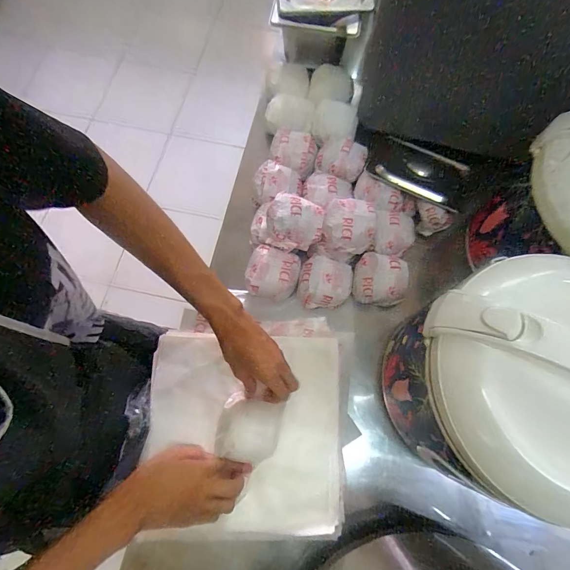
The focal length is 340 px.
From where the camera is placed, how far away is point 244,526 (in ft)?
1.500

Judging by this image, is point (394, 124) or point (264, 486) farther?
point (394, 124)

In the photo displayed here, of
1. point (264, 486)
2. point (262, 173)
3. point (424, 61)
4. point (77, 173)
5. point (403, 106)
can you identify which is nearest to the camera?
point (77, 173)

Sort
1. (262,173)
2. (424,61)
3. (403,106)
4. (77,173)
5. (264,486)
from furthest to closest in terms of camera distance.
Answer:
(403,106) → (424,61) → (262,173) → (264,486) → (77,173)

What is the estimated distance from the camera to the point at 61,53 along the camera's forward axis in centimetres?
123.8

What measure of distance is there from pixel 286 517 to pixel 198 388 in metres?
0.211

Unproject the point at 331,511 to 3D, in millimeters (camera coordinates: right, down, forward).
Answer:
(62, 299, 450)

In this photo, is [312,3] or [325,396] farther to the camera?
[312,3]

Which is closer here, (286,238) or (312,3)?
(286,238)

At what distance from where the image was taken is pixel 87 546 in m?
0.367

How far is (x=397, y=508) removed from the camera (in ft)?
1.610

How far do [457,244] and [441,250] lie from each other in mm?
25

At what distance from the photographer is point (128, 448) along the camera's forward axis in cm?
45.5

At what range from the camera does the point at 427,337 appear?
1.155 ft

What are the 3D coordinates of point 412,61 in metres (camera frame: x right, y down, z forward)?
(0.241, -0.420, 0.653)

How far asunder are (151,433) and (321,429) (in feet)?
0.782

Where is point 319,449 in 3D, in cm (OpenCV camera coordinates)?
(4.9, 23.1, 47.8)

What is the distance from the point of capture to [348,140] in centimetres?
59.9

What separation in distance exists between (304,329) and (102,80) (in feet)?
4.188

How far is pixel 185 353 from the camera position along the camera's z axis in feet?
1.713

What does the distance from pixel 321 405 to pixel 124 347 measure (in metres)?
0.290

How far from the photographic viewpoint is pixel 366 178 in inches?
22.52

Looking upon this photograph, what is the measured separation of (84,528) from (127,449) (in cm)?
9.4
